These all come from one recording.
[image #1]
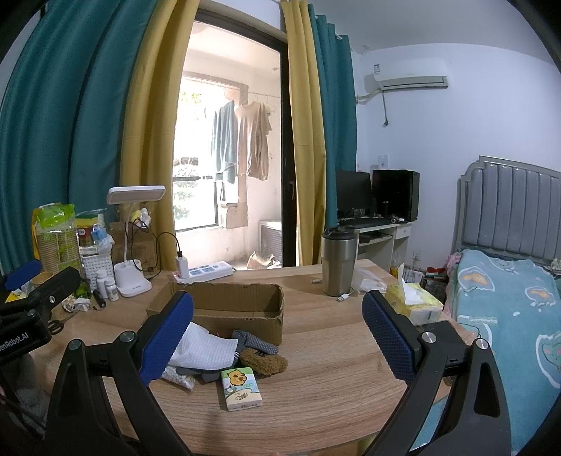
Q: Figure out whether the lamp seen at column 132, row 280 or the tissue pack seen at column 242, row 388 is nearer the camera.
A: tissue pack
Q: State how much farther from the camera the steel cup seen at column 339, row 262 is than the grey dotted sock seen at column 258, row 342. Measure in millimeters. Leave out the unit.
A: 185
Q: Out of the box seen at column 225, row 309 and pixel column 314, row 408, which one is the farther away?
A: box seen at column 225, row 309
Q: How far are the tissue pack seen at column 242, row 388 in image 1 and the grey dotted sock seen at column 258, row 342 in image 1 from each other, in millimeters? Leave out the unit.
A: 89
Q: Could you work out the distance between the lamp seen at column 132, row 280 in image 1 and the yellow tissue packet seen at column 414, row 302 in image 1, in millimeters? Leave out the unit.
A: 713
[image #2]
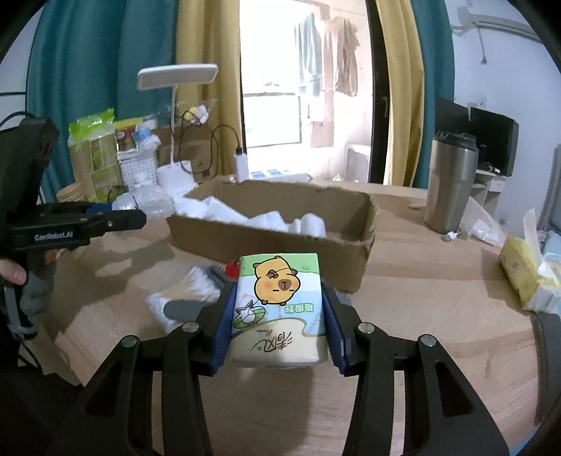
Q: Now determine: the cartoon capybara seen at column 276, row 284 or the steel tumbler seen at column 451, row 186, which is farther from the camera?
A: steel tumbler
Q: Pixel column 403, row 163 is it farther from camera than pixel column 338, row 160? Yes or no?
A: no
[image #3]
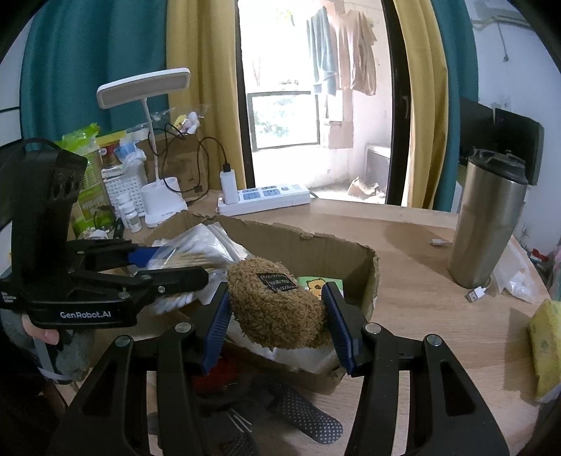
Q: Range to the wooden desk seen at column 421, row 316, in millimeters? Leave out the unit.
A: 184
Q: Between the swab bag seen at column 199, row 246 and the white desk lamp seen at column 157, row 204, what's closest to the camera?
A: swab bag
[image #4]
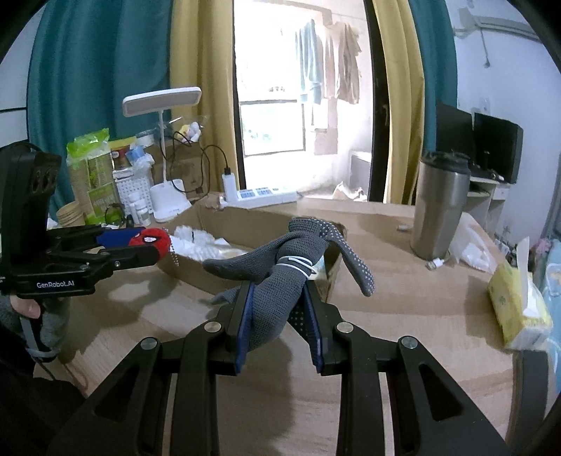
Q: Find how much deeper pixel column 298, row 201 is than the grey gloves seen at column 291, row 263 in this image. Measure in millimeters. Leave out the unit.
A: 417
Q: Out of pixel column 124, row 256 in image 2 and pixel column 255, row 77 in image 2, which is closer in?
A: pixel column 124, row 256 in image 2
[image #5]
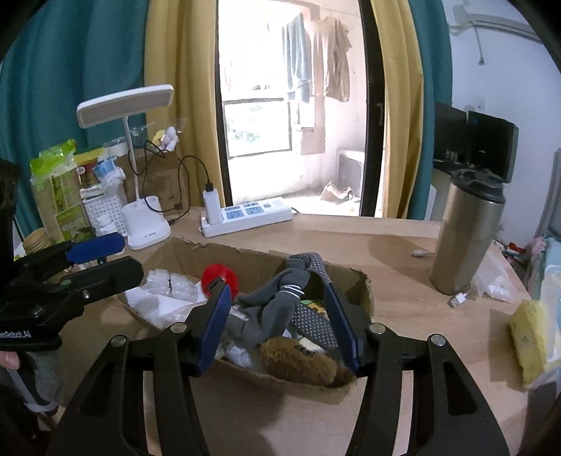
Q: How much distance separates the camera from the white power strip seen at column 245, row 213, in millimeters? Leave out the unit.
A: 437
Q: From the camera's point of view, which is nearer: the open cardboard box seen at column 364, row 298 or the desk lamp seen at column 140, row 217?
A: open cardboard box
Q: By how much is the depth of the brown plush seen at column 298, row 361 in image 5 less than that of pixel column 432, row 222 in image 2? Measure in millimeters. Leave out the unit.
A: 173
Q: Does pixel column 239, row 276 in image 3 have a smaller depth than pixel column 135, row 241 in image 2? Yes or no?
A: yes
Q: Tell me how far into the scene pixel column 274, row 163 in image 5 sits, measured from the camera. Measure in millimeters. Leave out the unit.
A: 2348
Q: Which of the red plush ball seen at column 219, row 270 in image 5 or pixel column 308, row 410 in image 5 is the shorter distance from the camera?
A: pixel column 308, row 410 in image 5
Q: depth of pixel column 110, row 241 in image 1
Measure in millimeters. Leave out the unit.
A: 496
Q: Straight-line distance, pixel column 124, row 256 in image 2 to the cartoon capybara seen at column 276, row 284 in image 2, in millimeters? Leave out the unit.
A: 308
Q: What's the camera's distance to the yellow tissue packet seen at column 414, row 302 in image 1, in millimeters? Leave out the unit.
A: 340
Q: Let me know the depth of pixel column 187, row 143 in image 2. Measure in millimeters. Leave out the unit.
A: 520
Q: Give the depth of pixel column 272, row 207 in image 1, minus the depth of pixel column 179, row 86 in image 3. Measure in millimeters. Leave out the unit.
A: 2344
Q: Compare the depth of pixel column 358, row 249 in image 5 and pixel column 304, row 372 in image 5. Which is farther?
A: pixel column 358, row 249 in image 5
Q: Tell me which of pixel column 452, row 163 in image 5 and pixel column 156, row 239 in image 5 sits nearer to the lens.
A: pixel column 156, row 239 in image 5
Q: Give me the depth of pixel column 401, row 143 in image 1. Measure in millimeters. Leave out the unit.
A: 1827
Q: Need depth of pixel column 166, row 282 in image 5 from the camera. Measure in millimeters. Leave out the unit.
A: 229
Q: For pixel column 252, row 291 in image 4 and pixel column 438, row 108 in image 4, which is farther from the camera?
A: pixel column 438, row 108 in image 4
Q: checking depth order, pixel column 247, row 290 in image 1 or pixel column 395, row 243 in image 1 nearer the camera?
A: pixel column 247, row 290 in image 1
